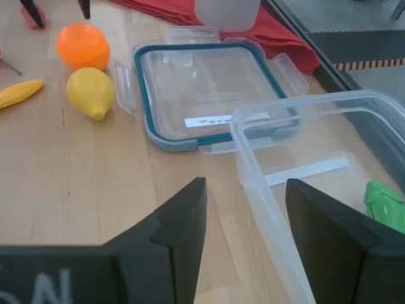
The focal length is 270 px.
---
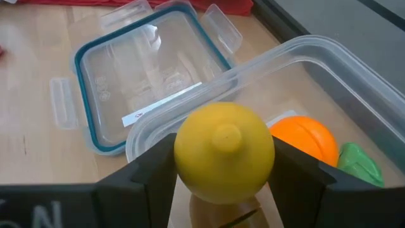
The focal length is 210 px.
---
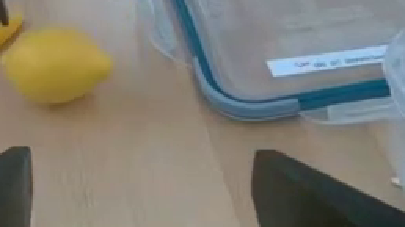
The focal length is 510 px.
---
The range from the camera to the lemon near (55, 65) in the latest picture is 26.1cm.
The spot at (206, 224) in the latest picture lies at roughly 24.2cm from the camera.
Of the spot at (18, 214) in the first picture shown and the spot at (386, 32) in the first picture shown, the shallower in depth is the spot at (18, 214) in the first picture shown.
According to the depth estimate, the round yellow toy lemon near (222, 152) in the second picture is 7.6cm from the camera.
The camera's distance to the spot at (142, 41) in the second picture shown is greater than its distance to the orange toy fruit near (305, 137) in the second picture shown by 12.8cm.
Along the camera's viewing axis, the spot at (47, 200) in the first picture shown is 22.4cm out.
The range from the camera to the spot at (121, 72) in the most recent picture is 30.2cm.
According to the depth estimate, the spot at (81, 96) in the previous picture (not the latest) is 24.4cm from the camera.
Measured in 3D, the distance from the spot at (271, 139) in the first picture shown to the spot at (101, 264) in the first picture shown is 26.5cm.
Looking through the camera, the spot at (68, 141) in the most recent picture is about 26.8cm away.
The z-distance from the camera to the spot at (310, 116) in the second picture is 19.8cm.
